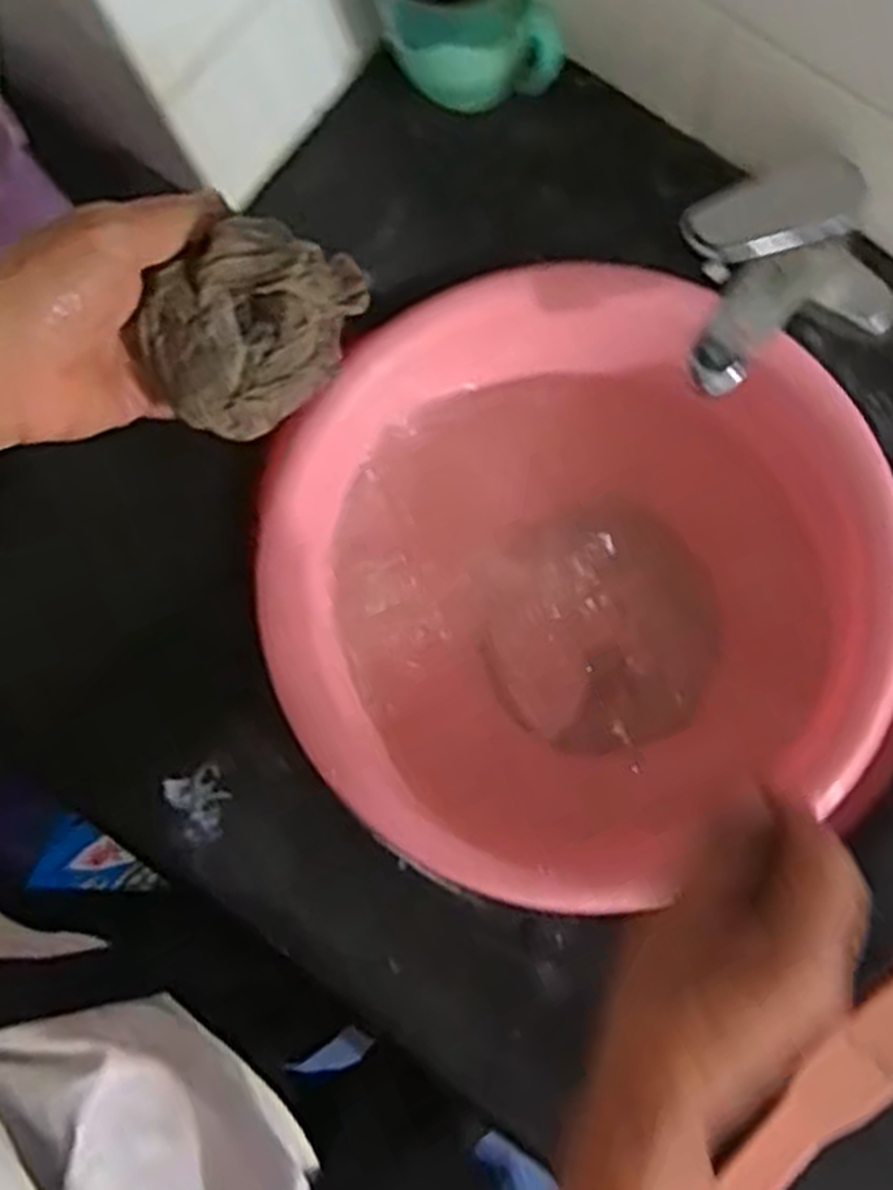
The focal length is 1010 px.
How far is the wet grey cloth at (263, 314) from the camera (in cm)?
43.6
